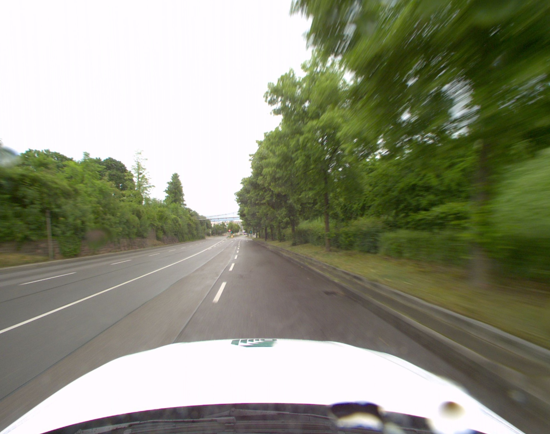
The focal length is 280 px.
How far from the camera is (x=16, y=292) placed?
7.18m

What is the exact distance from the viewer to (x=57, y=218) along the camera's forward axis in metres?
16.3

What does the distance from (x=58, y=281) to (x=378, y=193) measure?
50.9 feet

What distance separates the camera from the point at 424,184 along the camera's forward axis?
14.7m

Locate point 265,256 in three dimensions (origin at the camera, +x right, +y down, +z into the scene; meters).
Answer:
(-0.74, 2.70, 19.31)

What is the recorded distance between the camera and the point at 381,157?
8837 mm

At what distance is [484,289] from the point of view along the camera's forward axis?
16.5ft

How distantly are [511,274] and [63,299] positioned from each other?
9.62 metres

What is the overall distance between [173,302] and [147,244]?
28.7m

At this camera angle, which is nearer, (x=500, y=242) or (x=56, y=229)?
(x=500, y=242)

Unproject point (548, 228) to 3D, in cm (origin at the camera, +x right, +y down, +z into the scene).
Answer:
(426, 20, 484)

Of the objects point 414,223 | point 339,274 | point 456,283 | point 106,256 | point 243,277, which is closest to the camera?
point 456,283

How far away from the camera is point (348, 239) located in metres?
13.7

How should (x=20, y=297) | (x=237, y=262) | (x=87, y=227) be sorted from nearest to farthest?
(x=20, y=297)
(x=237, y=262)
(x=87, y=227)

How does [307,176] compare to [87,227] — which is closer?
[307,176]

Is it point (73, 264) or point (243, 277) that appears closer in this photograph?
point (243, 277)

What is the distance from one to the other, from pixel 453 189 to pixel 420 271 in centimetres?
931

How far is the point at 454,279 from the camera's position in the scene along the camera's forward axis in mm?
6040

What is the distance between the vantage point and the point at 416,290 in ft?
18.2

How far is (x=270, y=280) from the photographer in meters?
8.94

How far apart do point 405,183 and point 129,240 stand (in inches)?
959

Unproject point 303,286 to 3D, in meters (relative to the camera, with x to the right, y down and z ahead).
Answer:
(0.79, 1.97, 8.11)

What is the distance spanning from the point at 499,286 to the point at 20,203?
21472mm
